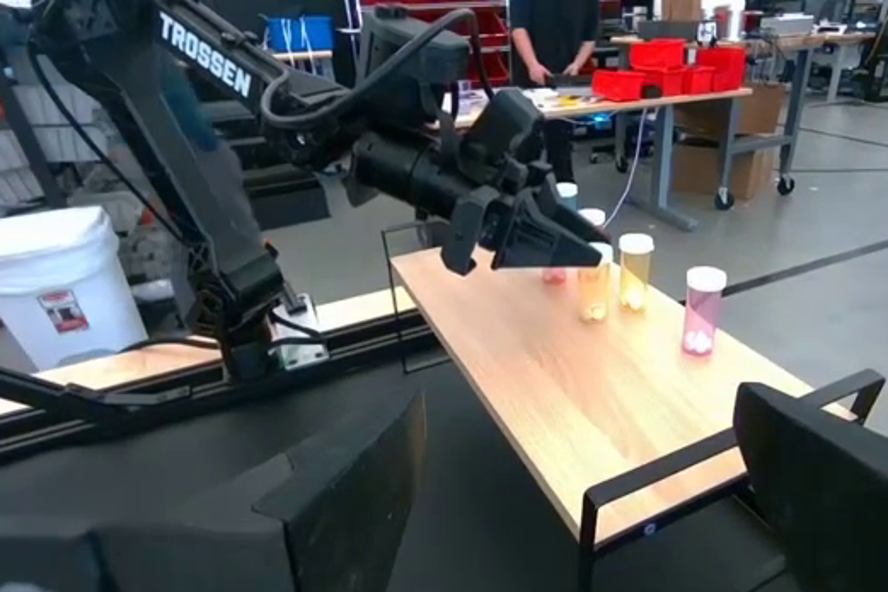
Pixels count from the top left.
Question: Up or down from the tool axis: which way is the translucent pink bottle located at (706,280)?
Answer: Down.

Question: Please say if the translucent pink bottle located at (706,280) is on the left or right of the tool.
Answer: Right.

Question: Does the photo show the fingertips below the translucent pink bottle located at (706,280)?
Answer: Yes.

